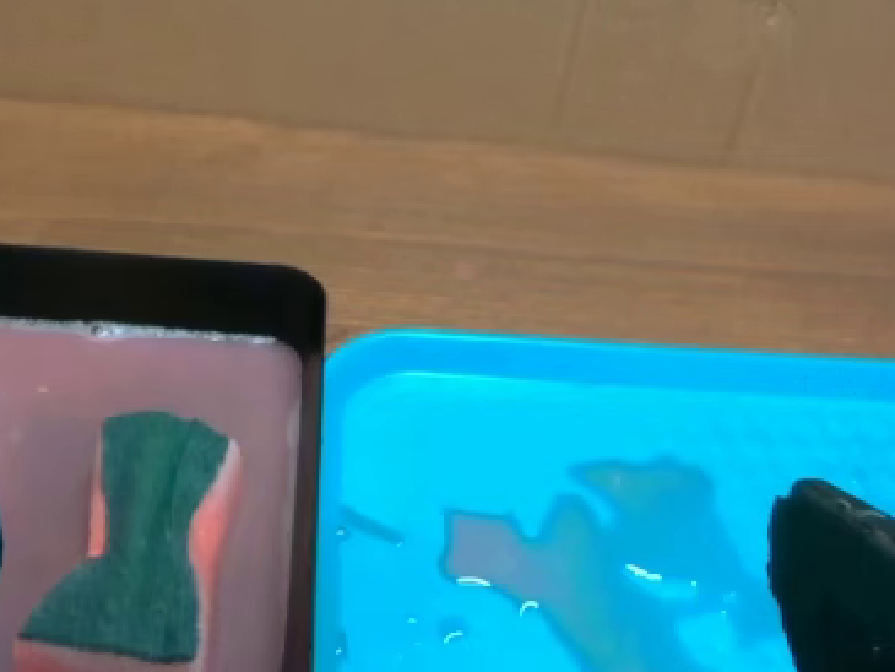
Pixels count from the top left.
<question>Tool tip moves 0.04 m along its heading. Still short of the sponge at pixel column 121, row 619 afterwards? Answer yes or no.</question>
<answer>Yes.</answer>
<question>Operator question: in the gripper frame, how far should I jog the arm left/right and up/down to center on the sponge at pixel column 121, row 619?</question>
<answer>Move the gripper 7.4 cm to the left and 12.3 cm down.</answer>
